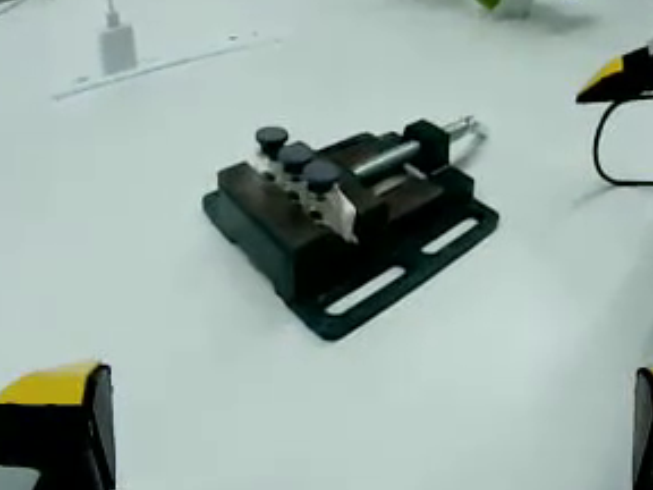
**Is the spot at pixel (98, 336) further away from the camera than the spot at pixel (148, 207)?
A. Yes
B. No**
B

**Quick one: depth of the spot at pixel (26, 250)?
A. 10.7 inches
B. 19.8 inches**
A

**Which is at less depth: the spot at pixel (567, 218) or the spot at pixel (80, 320)?
A. the spot at pixel (80, 320)
B. the spot at pixel (567, 218)**
A

**From where this photo was taken, how far away is the spot at pixel (552, 379)?
A. 24.0 inches
B. 8.7 inches
C. 14.5 inches
D. 5.2 inches**
B

**How distant is the spot at pixel (98, 336) from the spot at pixel (567, 218)?
A. 6.2 inches
B. 12.4 inches
C. 24.7 inches**
B

**the depth at the spot at pixel (150, 268)?
A. 10.6 inches
B. 5.6 inches
C. 20.2 inches**
A

